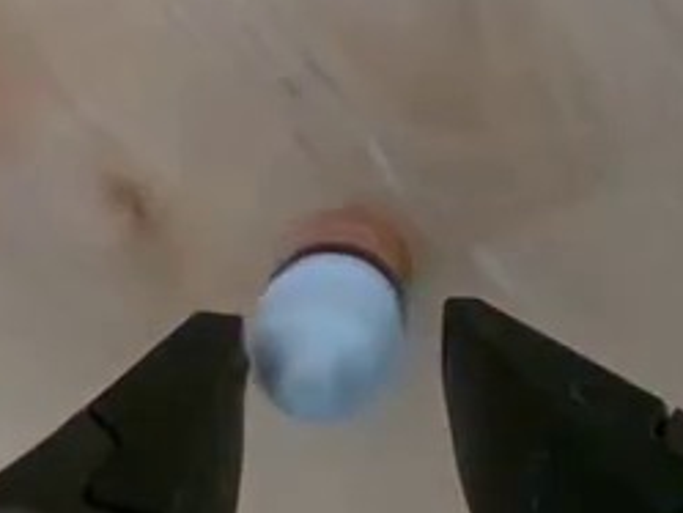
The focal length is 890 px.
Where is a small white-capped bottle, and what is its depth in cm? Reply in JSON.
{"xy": [325, 330], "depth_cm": 10.1}
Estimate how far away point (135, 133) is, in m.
0.14
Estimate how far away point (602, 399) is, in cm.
7.6
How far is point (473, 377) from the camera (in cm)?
9.2
